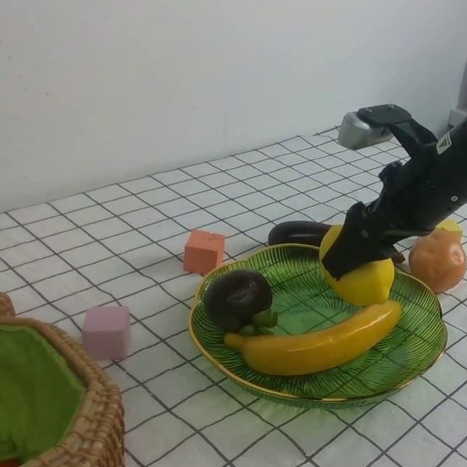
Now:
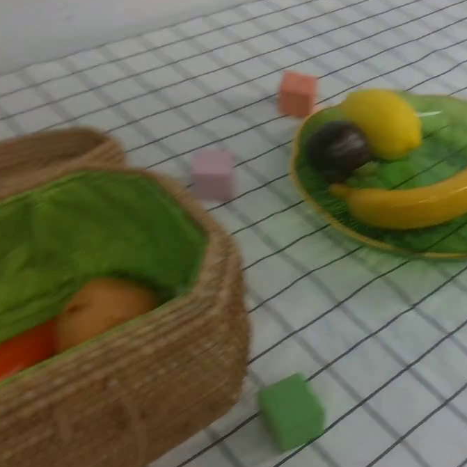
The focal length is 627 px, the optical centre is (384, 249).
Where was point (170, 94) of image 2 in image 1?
[74, 256]
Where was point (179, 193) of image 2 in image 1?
[67, 342]
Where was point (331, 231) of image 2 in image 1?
[226, 384]
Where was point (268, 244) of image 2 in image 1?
[159, 402]
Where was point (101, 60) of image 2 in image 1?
[7, 225]
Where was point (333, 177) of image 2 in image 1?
[230, 326]
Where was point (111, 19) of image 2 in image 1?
[21, 187]
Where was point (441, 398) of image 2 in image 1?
out of view
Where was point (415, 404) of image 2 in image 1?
out of view
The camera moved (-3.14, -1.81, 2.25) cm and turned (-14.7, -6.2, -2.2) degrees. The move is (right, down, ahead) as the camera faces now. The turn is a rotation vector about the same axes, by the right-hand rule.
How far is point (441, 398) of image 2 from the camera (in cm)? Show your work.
Match in image 1: out of view, so can't triangulate
Depth by eye ≈ 46.7 cm
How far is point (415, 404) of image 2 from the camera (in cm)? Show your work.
Match in image 1: out of view, so can't triangulate
Depth by eye ≈ 46.2 cm
